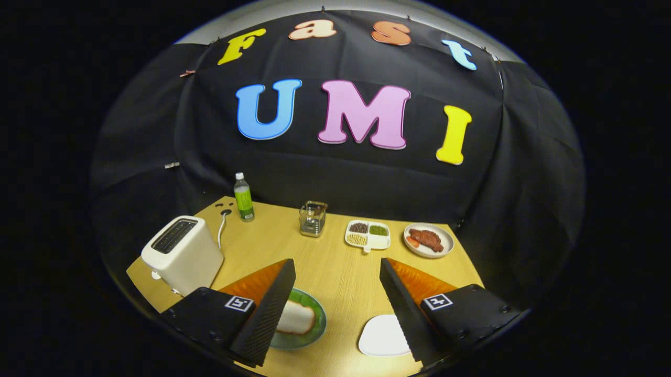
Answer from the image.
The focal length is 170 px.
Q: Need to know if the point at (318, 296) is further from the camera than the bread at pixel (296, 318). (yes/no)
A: yes
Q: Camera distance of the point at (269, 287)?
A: around 9.2 centimeters
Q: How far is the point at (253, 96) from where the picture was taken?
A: around 56.8 centimeters
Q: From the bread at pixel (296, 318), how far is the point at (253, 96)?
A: around 90.1 centimeters
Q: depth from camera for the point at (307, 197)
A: around 74.5 centimeters
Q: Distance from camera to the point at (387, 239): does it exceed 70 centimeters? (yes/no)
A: no
